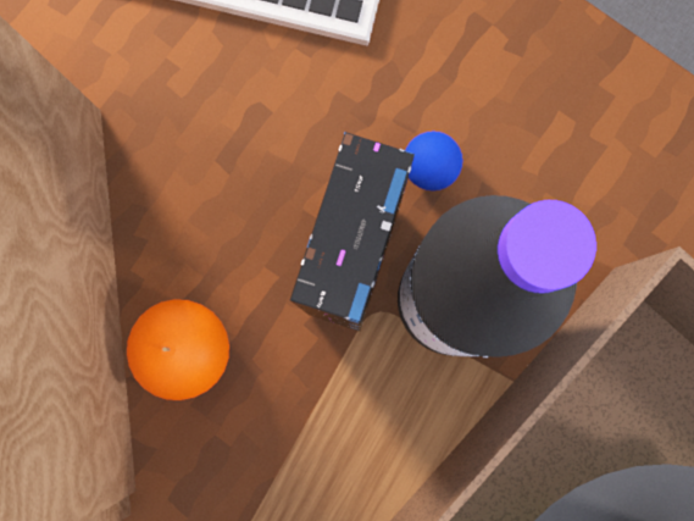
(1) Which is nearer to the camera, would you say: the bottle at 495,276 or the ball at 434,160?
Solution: the bottle
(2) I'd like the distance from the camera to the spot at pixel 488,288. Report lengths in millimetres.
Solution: 346 millimetres
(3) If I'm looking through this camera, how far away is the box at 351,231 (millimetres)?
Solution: 422 millimetres
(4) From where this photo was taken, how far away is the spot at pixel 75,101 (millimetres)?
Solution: 547 millimetres
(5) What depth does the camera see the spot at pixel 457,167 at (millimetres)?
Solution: 567 millimetres
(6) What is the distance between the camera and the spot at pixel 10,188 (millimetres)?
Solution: 422 millimetres
